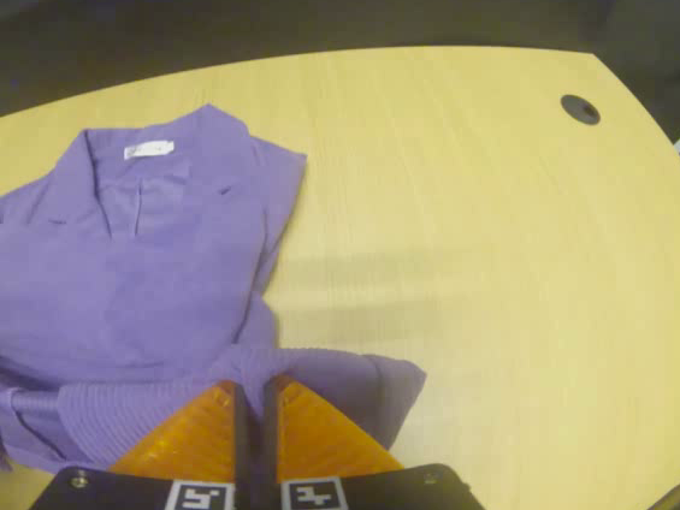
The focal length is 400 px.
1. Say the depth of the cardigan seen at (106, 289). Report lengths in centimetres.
That's 25.8 cm.
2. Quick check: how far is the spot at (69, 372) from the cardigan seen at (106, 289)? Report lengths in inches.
I'd say 3.2 in.
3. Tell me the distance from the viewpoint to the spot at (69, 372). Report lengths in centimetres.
It's 21.7 cm away.
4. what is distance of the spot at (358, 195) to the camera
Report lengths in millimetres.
Its depth is about 332 mm.
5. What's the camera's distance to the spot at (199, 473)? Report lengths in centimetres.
Roughly 8.0 cm.
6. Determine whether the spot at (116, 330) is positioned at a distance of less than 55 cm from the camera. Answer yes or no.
Yes.
